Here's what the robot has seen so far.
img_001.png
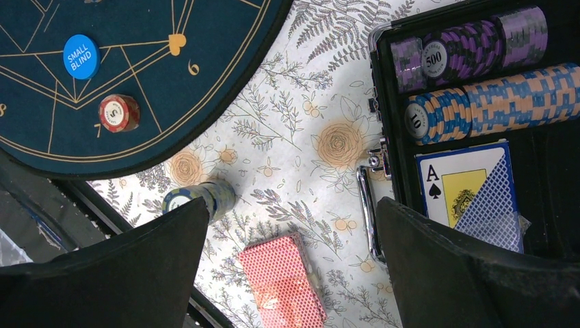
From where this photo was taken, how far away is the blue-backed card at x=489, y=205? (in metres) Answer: 0.225
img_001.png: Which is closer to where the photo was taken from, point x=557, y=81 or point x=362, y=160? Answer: point x=557, y=81
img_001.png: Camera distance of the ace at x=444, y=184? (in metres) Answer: 0.233
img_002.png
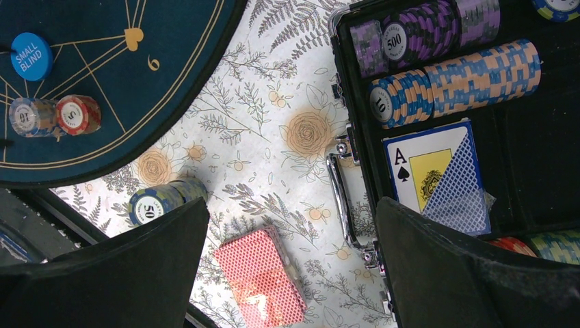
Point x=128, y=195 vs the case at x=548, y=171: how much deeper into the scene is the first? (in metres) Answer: 0.103
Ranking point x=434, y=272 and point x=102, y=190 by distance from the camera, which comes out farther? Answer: point x=102, y=190
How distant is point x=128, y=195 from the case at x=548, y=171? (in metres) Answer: 0.397
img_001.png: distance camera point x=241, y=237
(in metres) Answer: 0.321
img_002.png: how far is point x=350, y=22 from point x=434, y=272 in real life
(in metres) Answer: 0.194
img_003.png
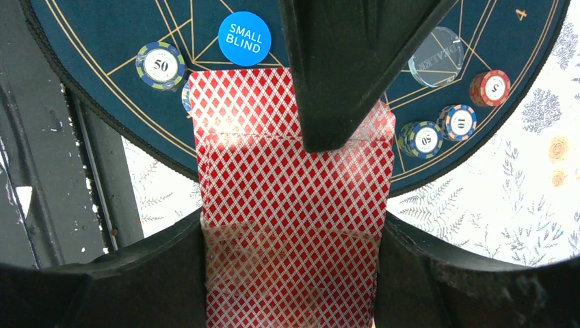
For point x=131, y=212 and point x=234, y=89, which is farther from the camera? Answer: point x=131, y=212
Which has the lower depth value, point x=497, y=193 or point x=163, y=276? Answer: point x=163, y=276
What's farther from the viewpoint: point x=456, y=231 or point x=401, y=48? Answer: point x=456, y=231
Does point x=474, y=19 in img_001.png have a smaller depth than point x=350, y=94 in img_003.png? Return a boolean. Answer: False
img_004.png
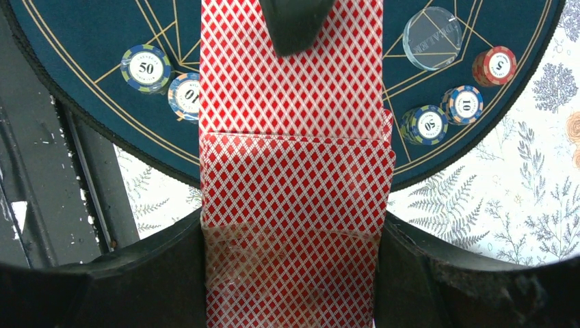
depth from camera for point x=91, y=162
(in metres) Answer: 0.281
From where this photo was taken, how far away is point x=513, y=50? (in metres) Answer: 0.330
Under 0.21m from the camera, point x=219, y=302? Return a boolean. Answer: True
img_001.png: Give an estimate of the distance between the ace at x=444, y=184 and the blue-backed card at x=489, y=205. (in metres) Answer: 0.036
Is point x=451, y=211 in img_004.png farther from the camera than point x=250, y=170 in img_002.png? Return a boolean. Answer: True
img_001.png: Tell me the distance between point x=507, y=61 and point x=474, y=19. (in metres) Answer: 0.040
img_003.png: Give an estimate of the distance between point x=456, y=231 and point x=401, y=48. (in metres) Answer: 0.364
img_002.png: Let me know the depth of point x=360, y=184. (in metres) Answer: 0.272
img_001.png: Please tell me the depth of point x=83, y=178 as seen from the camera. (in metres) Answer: 0.365
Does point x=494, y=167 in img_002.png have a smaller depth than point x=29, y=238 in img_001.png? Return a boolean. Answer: True
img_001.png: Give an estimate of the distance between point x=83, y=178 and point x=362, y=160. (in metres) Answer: 0.339
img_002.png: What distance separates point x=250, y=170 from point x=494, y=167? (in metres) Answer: 0.210
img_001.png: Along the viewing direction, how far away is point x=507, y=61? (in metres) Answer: 0.201
